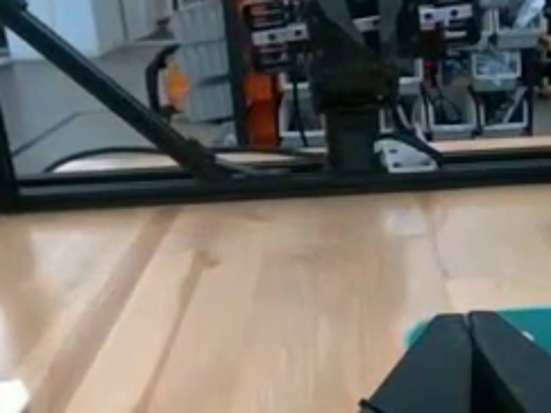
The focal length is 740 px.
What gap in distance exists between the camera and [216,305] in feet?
1.780

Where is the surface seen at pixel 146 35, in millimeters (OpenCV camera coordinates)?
(-836, -1141, 5103)

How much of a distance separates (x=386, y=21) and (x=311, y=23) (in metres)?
0.057

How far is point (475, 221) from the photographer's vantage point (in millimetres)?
645

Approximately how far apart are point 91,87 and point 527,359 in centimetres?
69.1

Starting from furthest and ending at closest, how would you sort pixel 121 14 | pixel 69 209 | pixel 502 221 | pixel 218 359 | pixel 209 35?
pixel 121 14, pixel 209 35, pixel 69 209, pixel 502 221, pixel 218 359

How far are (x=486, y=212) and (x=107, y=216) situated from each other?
367 mm

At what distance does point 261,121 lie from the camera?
265.7 centimetres

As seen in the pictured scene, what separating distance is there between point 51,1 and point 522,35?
3.688 metres

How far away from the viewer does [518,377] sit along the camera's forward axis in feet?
0.253

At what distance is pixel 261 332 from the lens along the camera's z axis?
49.5cm

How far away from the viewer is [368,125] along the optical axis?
733 millimetres

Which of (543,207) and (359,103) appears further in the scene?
(359,103)

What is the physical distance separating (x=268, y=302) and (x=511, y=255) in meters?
0.198

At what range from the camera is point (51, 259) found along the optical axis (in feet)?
2.144

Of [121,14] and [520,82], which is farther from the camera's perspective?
[121,14]

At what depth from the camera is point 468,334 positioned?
0.091 meters

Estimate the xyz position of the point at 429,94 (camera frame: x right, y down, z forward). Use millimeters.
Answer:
(508, -367, 2357)

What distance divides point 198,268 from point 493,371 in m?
0.535

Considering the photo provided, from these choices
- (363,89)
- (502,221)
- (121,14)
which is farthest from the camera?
(121,14)

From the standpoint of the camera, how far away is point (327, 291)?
1.781 feet

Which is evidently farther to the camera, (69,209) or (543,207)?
(69,209)

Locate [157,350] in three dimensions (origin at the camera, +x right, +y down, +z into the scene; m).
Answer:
(-0.074, 0.093, 0.488)
